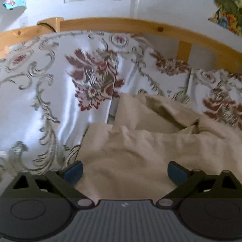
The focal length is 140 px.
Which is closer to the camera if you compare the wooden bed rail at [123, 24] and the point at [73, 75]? the point at [73, 75]
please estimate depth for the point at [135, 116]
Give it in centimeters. about 24.0 cm
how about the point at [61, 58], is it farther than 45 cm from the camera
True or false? false
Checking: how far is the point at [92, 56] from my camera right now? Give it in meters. about 0.299 m
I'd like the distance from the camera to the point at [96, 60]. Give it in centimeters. about 30.0 cm
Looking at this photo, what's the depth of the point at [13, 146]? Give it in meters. about 0.138 m
